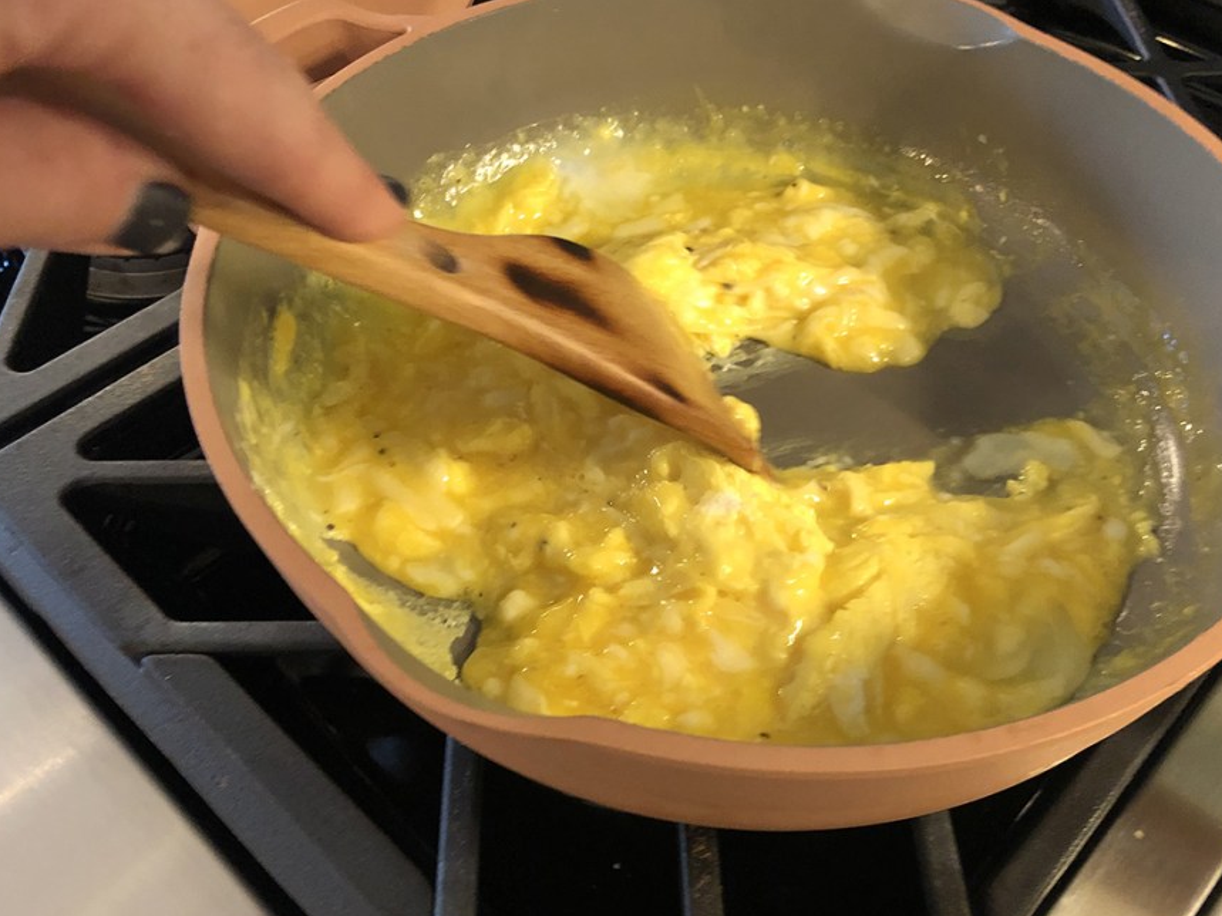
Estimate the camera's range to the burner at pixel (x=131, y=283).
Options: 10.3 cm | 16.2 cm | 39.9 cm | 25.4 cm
39.9 cm
